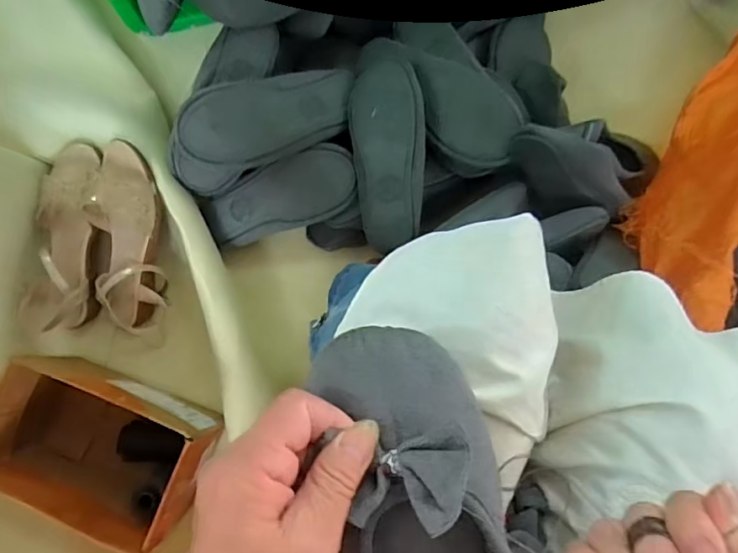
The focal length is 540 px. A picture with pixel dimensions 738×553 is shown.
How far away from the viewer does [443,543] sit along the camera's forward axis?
0.952ft

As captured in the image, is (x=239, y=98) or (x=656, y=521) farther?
(x=239, y=98)

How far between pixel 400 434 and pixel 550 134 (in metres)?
0.46

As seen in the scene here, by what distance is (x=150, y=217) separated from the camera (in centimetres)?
69.7

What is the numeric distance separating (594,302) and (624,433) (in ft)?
0.39

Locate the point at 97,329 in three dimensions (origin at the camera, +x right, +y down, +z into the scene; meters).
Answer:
(-0.385, 0.074, 0.769)

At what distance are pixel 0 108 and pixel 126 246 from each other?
0.932ft

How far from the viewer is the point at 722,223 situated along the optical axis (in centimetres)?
61.3

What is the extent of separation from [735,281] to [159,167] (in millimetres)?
694

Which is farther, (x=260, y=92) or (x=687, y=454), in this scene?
(x=260, y=92)

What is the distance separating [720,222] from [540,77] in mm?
291

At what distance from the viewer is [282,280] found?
77.5cm

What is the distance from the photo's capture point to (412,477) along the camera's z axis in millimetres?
252

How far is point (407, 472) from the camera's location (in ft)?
0.83

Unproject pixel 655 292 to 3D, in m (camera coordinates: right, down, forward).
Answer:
(0.207, 0.011, 0.393)

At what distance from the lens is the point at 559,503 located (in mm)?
351

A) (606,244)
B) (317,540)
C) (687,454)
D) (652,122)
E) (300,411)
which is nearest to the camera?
(317,540)

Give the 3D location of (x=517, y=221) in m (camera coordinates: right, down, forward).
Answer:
(0.091, -0.034, 0.332)

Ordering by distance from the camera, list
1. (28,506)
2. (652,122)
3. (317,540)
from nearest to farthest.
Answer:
(317,540)
(28,506)
(652,122)

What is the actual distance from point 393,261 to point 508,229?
8.0 centimetres

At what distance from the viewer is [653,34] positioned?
0.92 m

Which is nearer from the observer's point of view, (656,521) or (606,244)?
(656,521)

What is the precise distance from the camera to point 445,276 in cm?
32.2
